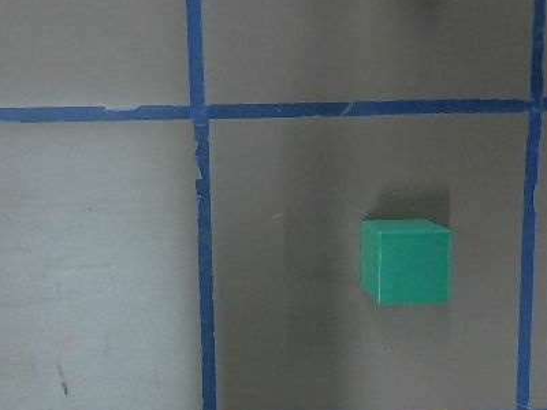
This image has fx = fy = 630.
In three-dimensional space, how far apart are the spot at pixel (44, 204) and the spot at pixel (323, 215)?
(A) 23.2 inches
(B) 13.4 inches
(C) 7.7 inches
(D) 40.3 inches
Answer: C
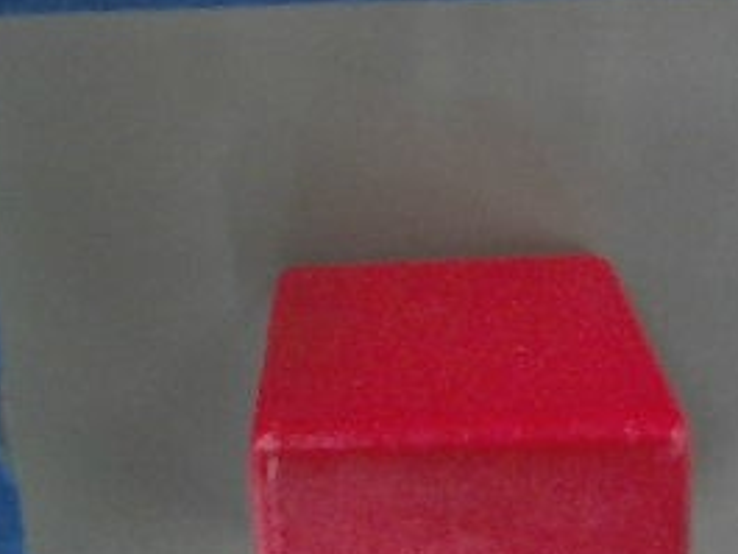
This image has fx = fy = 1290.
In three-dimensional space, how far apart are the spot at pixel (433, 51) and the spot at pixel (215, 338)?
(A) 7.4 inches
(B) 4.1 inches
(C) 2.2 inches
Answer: C
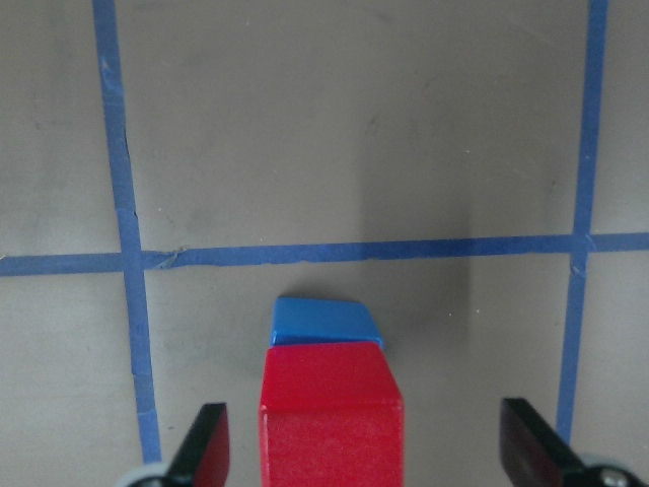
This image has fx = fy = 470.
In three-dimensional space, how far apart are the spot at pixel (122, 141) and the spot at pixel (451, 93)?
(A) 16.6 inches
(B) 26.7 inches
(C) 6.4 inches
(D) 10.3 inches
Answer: C
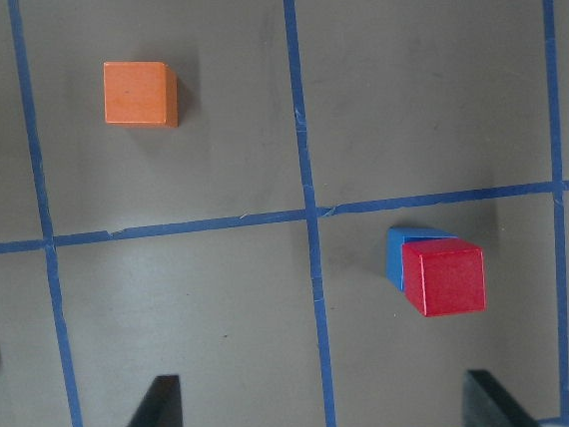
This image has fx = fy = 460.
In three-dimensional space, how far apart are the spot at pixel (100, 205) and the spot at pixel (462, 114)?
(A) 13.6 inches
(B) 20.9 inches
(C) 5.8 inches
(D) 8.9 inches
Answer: A
